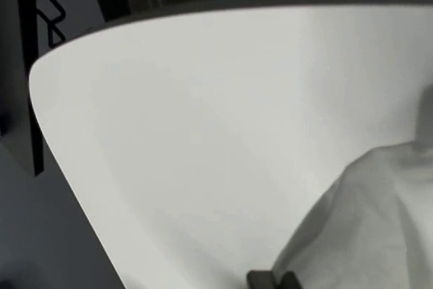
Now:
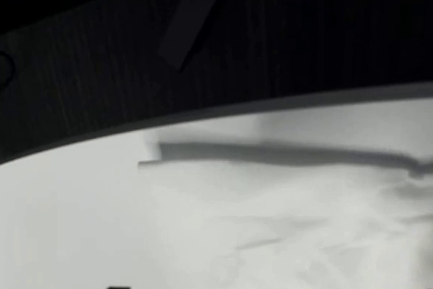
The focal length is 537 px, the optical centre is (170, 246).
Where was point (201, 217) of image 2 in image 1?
[273, 104]
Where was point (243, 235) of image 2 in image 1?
[312, 127]
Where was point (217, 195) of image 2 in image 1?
[287, 84]
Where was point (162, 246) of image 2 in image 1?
[240, 126]
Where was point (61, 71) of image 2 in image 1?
out of view
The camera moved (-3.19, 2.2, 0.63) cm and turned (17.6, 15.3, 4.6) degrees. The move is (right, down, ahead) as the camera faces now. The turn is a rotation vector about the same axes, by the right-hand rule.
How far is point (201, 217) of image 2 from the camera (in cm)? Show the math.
In image 1: (273, 104)
Lens distortion: small
With the camera's turn undone = (273, 104) rotated by (-17.6, -15.3, -4.6) degrees = (122, 272)
Parallax in x = 122 - 201 = -79 px
Pixels from centre = 122 - 170 = -48 px
Depth = (focal length * move right - pixels from centre * move ahead) / parallax = (537 * (-3.19) - (-48) * 0.63) / (-79) = (-1713.03 - (-30.24)) / (-79) = -1682.79 / (-79) = 21.3 cm
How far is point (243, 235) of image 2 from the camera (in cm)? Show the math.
In image 1: (312, 127)
Lens distortion: small
With the camera's turn undone = (312, 127) rotated by (-17.6, -15.3, -4.6) degrees = (160, 291)
Parallax in x = 160 - 243 = -83 px
Pixels from centre = 160 - 170 = -10 px
Depth = (focal length * move right - pixels from centre * move ahead) / parallax = (537 * (-3.19) - (-10) * 0.63) / (-83) = (-1713.03 - (-6.3)) / (-83) = -1706.73 / (-83) = 20.6 cm
